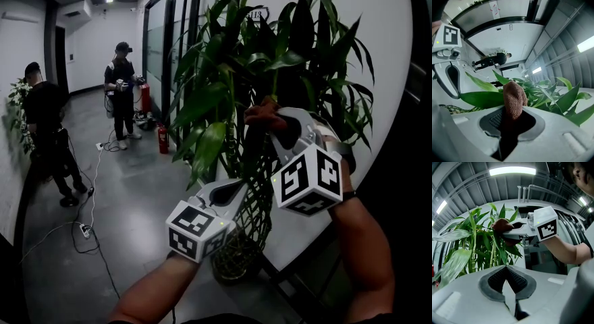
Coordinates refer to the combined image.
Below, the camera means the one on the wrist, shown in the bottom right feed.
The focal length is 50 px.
| the cloth at (501, 225) depth value | 15.8 cm |
| dist the cloth at (501, 225) to the spot at (511, 264) | 39.6 cm |
| depth to the spot at (526, 206) | 109.9 cm |
| the spot at (462, 236) range from camera | 13.4 cm |
| the spot at (511, 264) distance from viewpoint | 44.5 cm |
